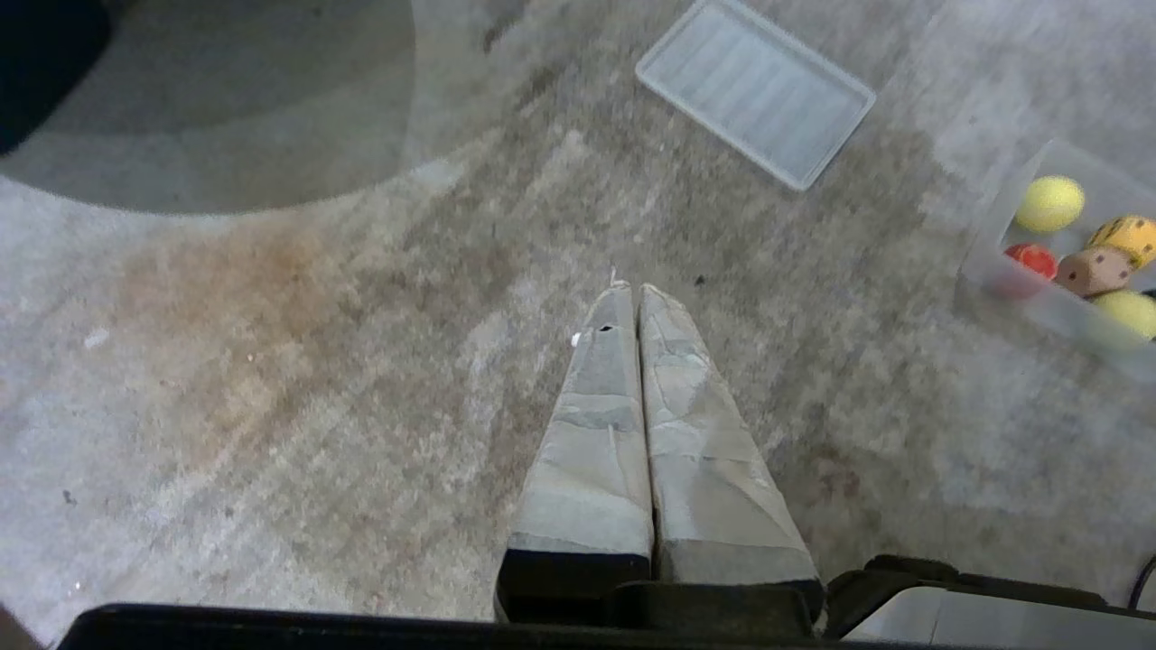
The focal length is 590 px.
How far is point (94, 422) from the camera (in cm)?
63.7
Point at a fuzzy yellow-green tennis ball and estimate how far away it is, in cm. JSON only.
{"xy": [1049, 208], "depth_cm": 68.5}
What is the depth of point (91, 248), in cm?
68.5
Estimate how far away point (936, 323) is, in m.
0.699
